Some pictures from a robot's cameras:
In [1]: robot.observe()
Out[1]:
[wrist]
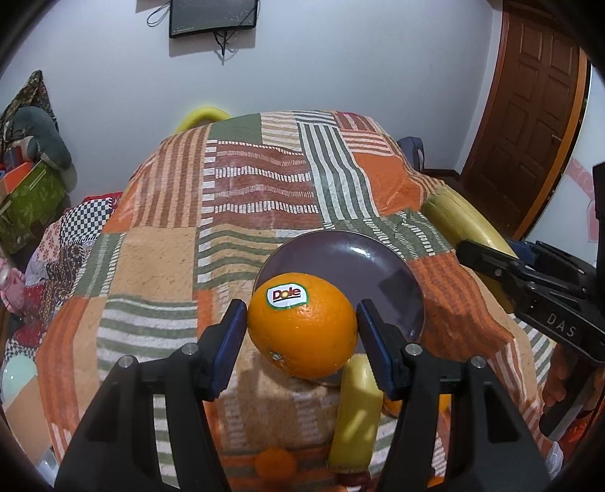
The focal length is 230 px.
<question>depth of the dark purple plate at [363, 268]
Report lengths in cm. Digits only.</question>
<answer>27.9</answer>
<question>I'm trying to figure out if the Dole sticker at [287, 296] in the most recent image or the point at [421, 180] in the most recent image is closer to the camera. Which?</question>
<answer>Dole sticker at [287, 296] in the most recent image</answer>
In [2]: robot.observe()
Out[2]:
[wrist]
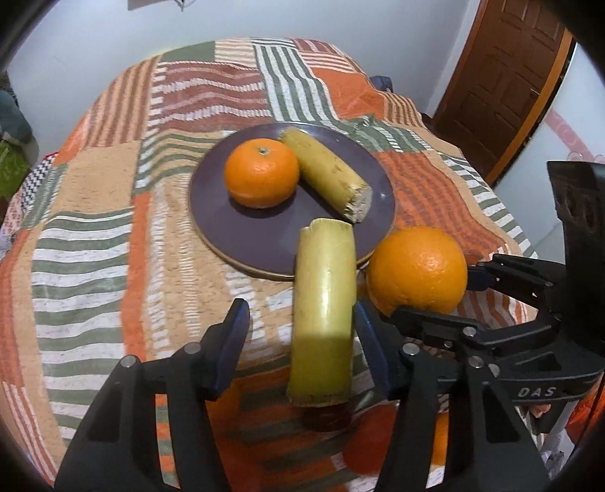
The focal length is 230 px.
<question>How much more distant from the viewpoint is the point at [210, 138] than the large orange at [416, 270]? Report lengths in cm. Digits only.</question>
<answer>14.9</answer>
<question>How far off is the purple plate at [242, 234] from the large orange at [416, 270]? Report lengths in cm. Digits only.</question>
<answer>12.6</answer>
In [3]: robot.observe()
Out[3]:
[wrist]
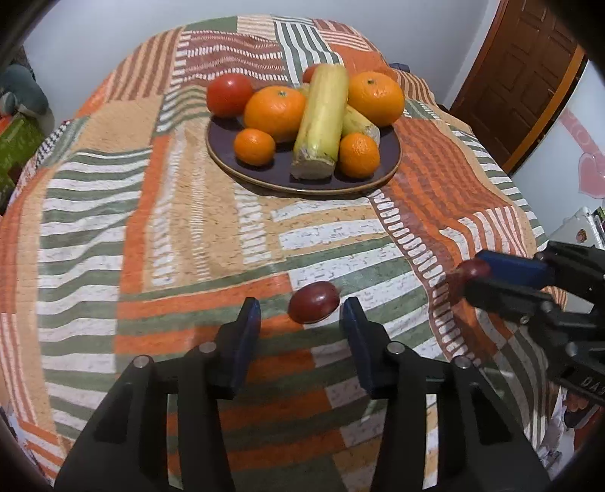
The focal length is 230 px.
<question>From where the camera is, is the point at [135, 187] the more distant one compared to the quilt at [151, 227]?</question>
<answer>yes</answer>
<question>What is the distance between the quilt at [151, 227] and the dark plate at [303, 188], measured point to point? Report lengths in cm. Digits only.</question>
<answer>11.5</answer>
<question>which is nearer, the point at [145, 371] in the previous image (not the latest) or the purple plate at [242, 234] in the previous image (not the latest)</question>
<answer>point at [145, 371] in the previous image (not the latest)</answer>
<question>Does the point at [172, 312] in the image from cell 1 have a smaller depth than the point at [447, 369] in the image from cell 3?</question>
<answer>no</answer>
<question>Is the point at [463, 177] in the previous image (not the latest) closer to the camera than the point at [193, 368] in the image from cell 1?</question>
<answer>no</answer>
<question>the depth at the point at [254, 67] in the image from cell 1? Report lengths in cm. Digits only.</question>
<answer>87.2</answer>
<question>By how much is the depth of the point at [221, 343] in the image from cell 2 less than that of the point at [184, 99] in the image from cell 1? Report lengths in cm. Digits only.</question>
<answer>78.9</answer>
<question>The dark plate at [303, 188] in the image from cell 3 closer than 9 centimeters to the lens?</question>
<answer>no</answer>
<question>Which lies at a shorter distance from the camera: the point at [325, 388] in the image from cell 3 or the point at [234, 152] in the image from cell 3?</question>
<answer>point at [325, 388] in the image from cell 3</answer>
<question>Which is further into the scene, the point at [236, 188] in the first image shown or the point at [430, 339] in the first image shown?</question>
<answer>point at [236, 188] in the first image shown</answer>
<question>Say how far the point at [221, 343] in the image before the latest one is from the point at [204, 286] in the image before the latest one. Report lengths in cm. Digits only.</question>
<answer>8.1</answer>
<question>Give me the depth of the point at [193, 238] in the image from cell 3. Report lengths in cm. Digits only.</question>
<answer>13.9</answer>
